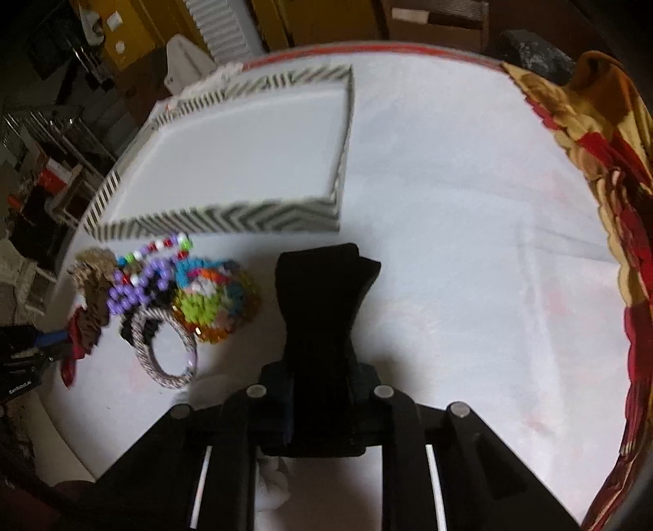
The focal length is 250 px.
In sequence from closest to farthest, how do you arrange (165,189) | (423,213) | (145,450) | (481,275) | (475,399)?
(145,450)
(475,399)
(481,275)
(423,213)
(165,189)

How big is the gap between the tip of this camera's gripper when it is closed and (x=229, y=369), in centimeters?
6.3

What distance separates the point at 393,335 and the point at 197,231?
0.168 meters

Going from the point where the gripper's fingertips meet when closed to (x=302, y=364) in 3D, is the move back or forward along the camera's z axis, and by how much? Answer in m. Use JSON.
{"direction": "back", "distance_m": 0.024}

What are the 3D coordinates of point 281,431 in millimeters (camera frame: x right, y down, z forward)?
(-11, 47, 67)

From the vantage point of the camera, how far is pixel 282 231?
177 millimetres

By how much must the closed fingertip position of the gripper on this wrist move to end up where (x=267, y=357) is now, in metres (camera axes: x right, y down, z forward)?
(-0.030, 0.011, 0.017)

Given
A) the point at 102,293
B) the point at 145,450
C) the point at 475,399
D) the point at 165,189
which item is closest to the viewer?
the point at 145,450

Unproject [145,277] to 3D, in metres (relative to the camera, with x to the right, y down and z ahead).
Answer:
(-0.139, -0.001, 0.171)

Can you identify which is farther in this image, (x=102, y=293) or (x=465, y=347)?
(x=102, y=293)

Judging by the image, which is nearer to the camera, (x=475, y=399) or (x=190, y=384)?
(x=475, y=399)

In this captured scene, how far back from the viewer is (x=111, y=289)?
0.562 ft

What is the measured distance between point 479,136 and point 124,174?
1.508ft

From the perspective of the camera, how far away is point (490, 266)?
0.137 m

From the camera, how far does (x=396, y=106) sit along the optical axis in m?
0.221

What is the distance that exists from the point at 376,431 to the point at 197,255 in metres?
0.181

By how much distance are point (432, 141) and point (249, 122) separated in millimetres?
210

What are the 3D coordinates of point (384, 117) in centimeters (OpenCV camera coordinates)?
(7.2, -16.8, 21.5)

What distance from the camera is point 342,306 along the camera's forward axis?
0.115 metres

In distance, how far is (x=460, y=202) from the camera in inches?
6.29

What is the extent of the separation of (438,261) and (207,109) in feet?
1.214

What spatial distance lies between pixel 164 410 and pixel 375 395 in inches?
6.31

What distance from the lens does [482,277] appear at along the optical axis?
0.136m

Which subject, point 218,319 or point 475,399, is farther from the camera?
point 218,319

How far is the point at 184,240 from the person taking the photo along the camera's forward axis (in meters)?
0.192

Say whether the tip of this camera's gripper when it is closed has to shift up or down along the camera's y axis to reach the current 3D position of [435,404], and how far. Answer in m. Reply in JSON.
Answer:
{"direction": "down", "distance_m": 0.034}

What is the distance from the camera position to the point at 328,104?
0.237 metres
